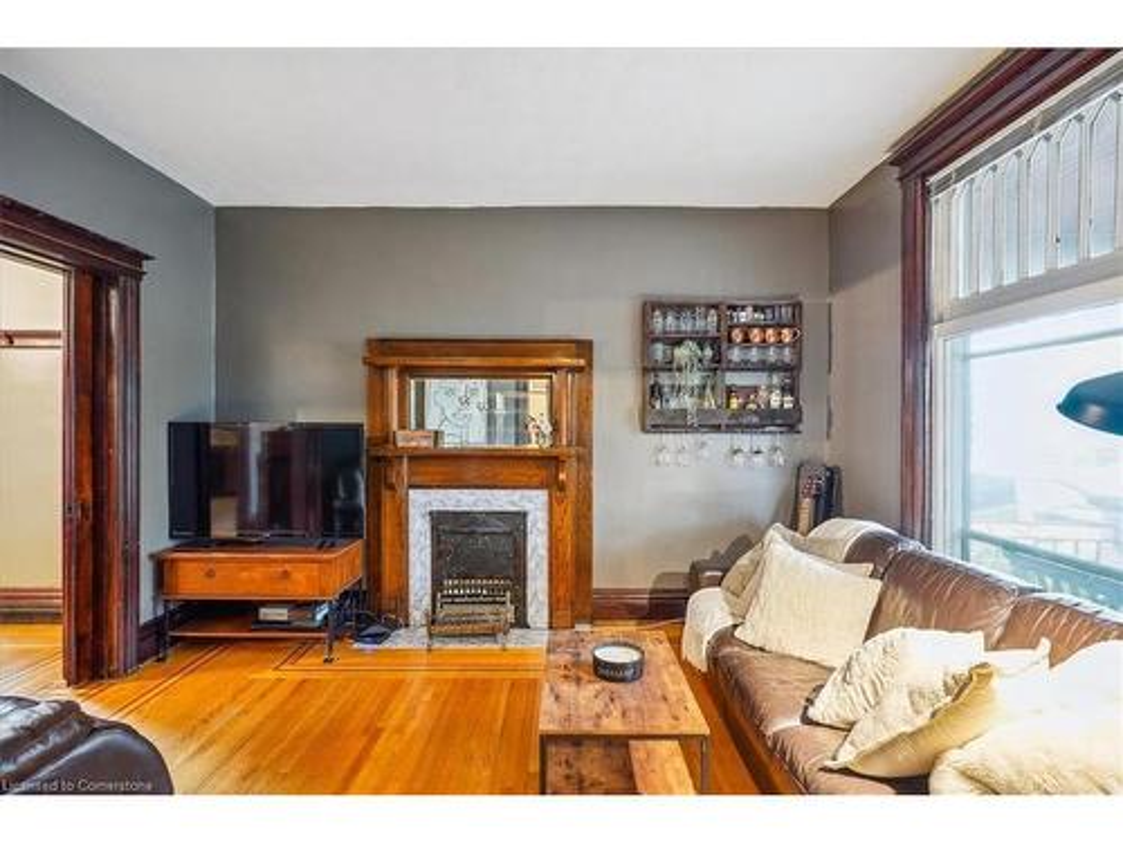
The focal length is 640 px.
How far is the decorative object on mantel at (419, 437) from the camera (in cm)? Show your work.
Endpoints: (394, 438), (444, 438)
True size ≈ 32.1 cm
Size in the image = 444 - 394 = 50 px
Depth = focal length * true size / size in the image = 640 * 32.1 / 50 = 410.9 cm
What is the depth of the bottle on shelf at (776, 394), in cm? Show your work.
Endpoints: (774, 374), (776, 409)
True size ≈ 23.2 cm
Size in the image = sqrt((776 - 774)^2 + (409 - 374)^2) = 35 px
Depth = focal length * true size / size in the image = 640 * 23.2 / 35 = 424.2 cm
